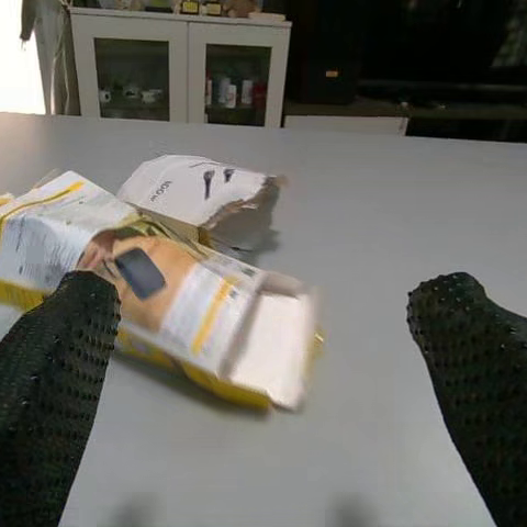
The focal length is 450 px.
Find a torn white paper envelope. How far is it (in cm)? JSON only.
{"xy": [226, 200], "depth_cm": 29.9}
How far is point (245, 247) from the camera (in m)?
0.35
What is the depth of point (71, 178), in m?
0.29
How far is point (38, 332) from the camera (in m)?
0.07
